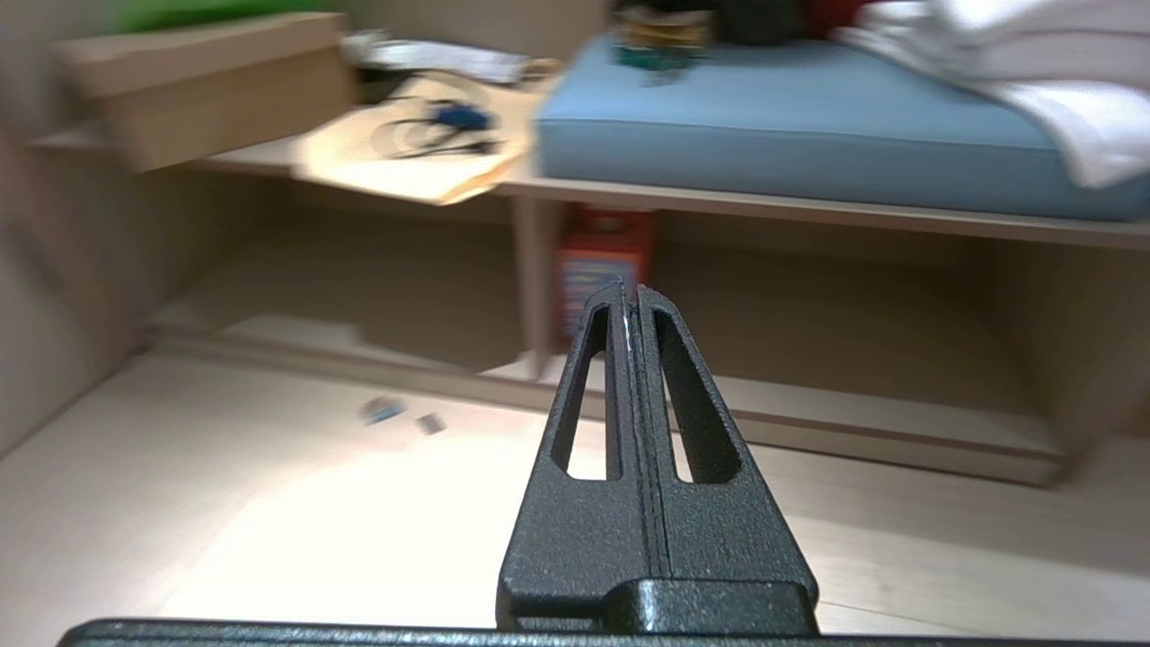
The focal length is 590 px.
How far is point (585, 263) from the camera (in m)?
0.89
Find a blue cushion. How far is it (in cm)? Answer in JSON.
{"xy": [800, 119], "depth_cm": 64.2}
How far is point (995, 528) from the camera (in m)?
0.80
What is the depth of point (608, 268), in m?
0.89
